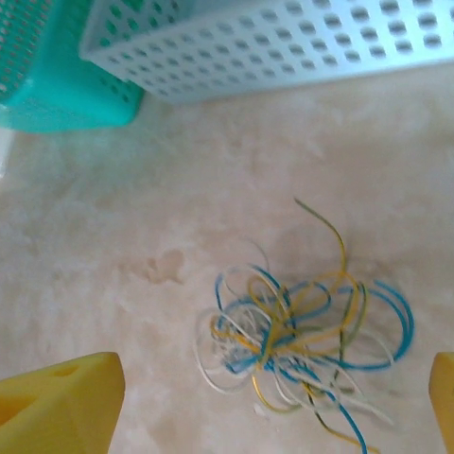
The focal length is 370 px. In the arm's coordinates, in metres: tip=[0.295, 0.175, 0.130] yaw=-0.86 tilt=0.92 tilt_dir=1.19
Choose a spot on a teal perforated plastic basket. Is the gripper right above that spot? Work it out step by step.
Teal perforated plastic basket: pixel (34, 85)
Going straight down, the gripper lands at: (395, 364)
Offset right in the image: about -0.197 m
Offset up in the image: about 0.182 m
Image right, in the arm's axes = (cos(yaw), sin(yaw)) = (cos(-0.86), sin(-0.86)) = (0.652, -0.758)
Image up, in the arm's axes = (-sin(yaw), cos(yaw)) = (0.758, 0.652)
Move = offset right * image right + offset up * image up = -0.197 * (0.652, -0.758) + 0.182 * (0.758, 0.652) = (0.010, 0.268) m
New position = tip + move = (0.295, 0.175) + (0.010, 0.268) = (0.305, 0.443) m
Distance to move = sqrt(0.010^2 + 0.268^2) = 0.268 m
Lined up (within 0.02 m)? 0.268 >= 0.02, so no
